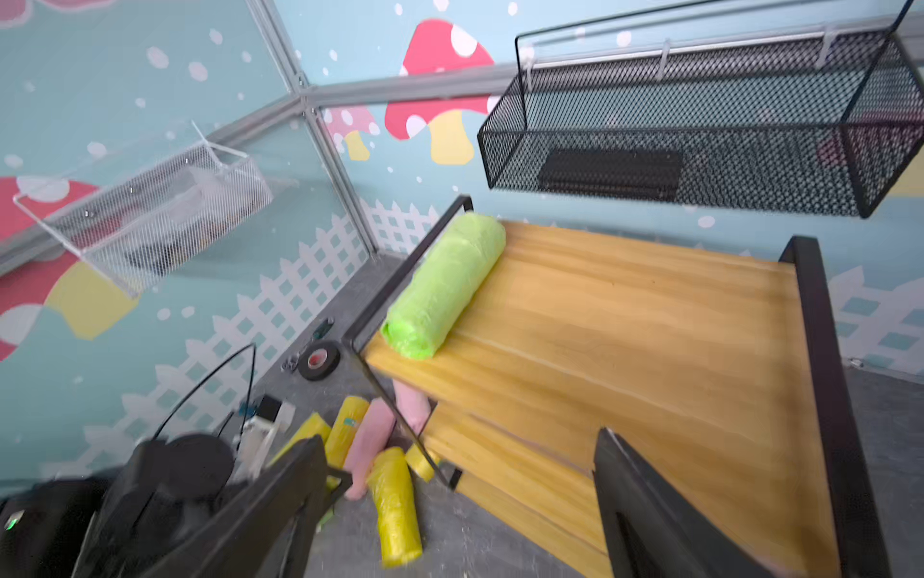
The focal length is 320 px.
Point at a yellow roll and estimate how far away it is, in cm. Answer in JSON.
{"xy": [390, 476], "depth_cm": 49.5}
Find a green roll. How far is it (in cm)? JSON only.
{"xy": [425, 311], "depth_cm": 24.0}
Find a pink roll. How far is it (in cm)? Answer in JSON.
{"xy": [377, 426], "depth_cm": 56.1}
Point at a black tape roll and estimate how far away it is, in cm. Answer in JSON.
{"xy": [319, 360], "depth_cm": 72.0}
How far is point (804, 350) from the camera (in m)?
0.20
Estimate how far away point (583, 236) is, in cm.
31.8
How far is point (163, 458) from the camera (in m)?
0.27
